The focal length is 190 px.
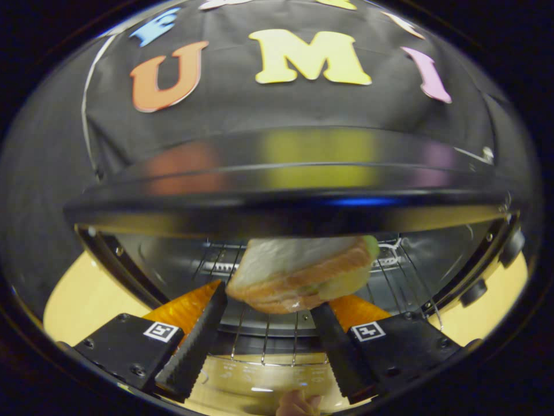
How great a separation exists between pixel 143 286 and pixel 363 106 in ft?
1.991

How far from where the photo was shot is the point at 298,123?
46.0 centimetres

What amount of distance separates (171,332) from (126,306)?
23.9cm

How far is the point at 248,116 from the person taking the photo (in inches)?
18.12

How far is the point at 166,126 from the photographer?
47.5 centimetres

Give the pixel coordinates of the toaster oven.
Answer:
(288, 202)

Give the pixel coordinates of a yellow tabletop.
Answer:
(80,300)

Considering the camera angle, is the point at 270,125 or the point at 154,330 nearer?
the point at 154,330

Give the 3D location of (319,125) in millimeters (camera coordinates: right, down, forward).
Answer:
(117, -257, 458)

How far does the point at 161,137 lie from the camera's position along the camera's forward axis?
0.495 meters

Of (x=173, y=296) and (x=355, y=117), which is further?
(x=355, y=117)

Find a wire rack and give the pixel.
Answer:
(265,338)

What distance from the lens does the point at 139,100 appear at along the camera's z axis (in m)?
0.425

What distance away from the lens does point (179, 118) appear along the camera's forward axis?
0.466m

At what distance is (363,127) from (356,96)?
0.110m

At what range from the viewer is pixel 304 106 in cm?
43.8

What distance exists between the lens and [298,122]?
45.8cm

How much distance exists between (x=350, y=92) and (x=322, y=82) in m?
0.081

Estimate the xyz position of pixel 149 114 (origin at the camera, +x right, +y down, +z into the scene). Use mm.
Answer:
(-420, -368, 449)

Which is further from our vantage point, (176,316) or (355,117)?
(355,117)
